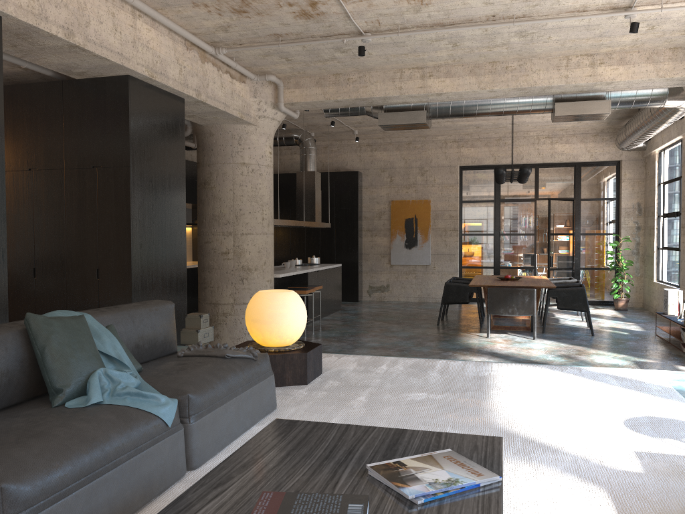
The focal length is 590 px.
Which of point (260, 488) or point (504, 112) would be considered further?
point (504, 112)

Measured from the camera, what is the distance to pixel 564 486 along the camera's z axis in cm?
249

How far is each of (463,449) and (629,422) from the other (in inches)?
70.0

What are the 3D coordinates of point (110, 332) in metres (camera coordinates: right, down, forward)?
(-1.13, 0.37, 2.89)

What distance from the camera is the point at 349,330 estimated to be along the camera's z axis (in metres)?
9.60

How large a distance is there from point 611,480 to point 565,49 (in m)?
5.60

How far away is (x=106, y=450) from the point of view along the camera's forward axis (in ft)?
6.91

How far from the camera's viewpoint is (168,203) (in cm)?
617

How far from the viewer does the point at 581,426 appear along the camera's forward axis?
3.28 m

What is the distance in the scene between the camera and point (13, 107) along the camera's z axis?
5849 mm

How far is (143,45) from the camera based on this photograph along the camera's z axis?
18.0 feet

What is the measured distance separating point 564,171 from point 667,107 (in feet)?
17.6

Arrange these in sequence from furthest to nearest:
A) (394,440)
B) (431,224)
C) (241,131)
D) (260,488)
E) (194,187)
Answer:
1. (431,224)
2. (194,187)
3. (241,131)
4. (394,440)
5. (260,488)

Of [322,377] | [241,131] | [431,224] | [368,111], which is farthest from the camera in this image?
[431,224]

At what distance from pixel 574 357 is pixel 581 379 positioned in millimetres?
3292

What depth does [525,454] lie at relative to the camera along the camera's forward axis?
2.86 m

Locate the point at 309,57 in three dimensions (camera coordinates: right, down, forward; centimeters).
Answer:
(-40, -239, 712)

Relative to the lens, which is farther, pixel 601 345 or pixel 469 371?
pixel 601 345

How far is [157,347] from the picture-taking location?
3.35m

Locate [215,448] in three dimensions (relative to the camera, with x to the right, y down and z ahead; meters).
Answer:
(-0.61, 0.92, 2.84)

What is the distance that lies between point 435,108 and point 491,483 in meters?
7.09

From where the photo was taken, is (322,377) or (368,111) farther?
(368,111)

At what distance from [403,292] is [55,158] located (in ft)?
30.5
